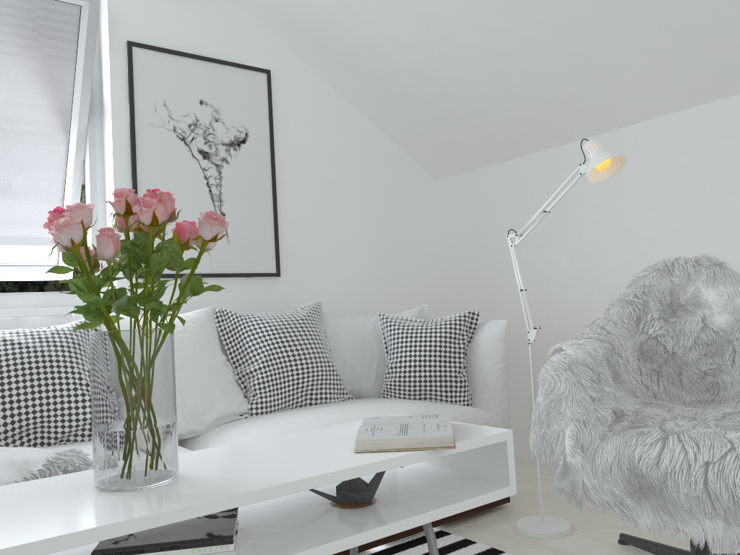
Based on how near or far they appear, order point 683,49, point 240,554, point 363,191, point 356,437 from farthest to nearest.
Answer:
point 363,191 → point 683,49 → point 356,437 → point 240,554

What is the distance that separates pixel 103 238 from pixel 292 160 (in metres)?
2.26

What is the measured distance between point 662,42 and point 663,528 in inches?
72.4

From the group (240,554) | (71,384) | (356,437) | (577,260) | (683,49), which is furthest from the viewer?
(577,260)

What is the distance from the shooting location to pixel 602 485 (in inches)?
64.1

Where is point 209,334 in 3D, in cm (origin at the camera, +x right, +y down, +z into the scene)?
(-63, 23, 254)

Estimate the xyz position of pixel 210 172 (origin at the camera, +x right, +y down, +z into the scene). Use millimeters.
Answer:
(-764, -504, 3074)

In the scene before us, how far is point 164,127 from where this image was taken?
2954mm

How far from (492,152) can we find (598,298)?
1.00m

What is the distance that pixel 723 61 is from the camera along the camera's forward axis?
2.47 metres

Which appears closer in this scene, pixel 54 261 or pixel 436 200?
pixel 54 261

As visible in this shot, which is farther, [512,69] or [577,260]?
[577,260]

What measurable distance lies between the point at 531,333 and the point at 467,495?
968mm

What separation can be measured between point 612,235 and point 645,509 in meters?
1.68

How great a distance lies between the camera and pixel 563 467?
5.64 feet

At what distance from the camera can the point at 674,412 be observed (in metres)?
1.88

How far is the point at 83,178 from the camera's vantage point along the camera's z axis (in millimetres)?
6889

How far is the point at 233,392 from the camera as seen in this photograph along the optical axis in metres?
2.44

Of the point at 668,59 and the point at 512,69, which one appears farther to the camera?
the point at 512,69

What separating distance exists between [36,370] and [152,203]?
3.96 feet

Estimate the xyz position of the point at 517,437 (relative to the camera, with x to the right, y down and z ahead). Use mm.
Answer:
(808, 875, 3504)

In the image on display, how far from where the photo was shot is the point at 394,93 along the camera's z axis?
11.2ft

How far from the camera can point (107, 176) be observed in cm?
288
